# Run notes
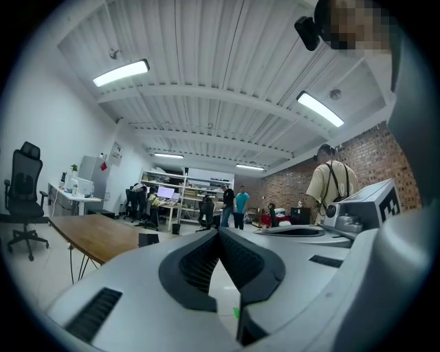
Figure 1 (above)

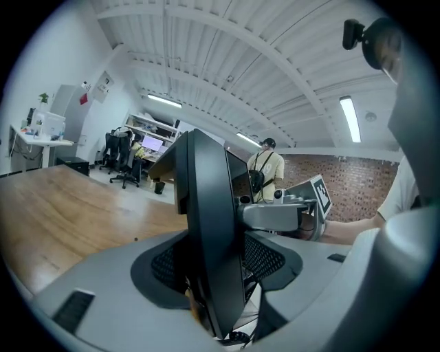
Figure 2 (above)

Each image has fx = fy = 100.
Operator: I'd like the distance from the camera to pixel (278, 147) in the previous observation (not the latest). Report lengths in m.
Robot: Looks like 3.08 m.
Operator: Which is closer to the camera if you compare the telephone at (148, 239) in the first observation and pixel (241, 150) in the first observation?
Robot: Looks like the telephone at (148, 239) in the first observation.
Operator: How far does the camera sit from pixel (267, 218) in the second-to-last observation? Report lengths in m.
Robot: Around 2.80 m.
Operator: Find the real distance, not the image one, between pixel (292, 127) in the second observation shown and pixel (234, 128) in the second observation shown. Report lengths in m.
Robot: Roughly 2.18 m in a straight line.
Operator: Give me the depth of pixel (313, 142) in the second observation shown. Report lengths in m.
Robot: Approximately 2.48 m.
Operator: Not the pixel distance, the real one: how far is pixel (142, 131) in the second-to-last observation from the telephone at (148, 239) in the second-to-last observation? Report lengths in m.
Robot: Roughly 3.50 m in a straight line.
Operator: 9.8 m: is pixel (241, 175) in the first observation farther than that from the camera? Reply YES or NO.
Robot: NO
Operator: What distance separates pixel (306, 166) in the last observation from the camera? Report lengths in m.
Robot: Its depth is about 2.55 m.
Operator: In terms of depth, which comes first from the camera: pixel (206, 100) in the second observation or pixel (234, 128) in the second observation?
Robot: It's pixel (206, 100) in the second observation.
